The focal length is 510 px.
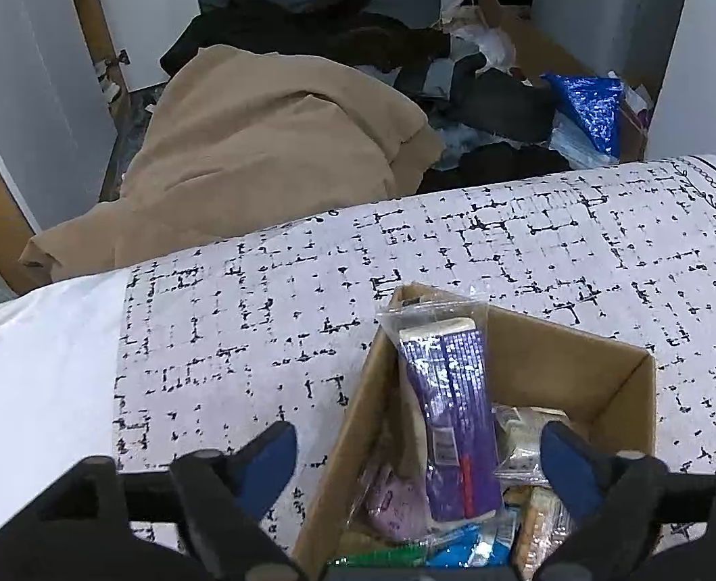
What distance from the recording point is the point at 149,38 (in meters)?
1.51

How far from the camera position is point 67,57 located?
1.05 m

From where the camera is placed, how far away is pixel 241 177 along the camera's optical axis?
589mm

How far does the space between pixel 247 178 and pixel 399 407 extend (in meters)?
0.39

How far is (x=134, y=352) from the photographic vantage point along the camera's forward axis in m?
0.40

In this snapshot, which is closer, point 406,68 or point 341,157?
point 341,157

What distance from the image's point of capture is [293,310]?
0.41m

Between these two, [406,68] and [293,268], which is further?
[406,68]

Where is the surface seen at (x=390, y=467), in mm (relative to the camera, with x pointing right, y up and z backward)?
(18, -105, -285)

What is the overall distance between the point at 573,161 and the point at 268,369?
3.439 feet

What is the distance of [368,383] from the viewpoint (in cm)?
25.1

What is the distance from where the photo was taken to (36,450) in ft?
1.11

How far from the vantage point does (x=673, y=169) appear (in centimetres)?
48.5

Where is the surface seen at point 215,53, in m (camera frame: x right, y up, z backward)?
(-0.305, 0.487, -0.928)

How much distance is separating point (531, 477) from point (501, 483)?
22mm

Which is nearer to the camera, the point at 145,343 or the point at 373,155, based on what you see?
the point at 145,343

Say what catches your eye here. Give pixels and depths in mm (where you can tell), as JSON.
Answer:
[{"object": "black-and-white patterned cloth", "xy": [560, 236], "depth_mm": 437}, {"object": "purple-wrapped packet", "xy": [448, 412], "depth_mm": 253}, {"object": "brown cardboard box", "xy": [620, 392], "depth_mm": 279}, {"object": "clear wrappers", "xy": [523, 443]}, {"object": "beige blanket", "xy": [263, 148], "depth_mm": 628}]

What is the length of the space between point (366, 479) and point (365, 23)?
1.48 metres
